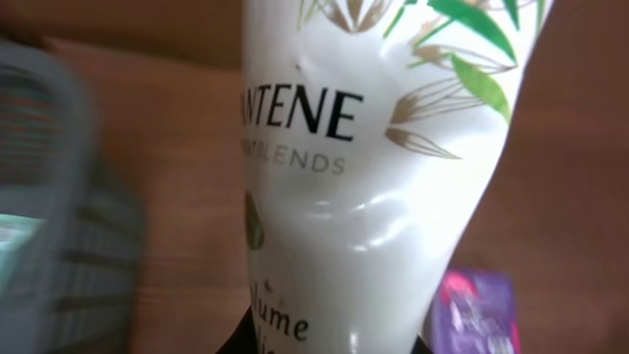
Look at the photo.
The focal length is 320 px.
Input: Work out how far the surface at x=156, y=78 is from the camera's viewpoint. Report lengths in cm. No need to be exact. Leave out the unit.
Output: 54
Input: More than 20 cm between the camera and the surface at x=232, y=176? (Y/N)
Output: Y.
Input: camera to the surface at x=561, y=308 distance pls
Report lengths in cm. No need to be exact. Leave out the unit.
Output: 52
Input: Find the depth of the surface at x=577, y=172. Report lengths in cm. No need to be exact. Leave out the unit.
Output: 61
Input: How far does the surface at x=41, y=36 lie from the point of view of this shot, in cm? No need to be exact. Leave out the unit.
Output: 53
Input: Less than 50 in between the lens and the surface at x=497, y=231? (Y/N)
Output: Y.
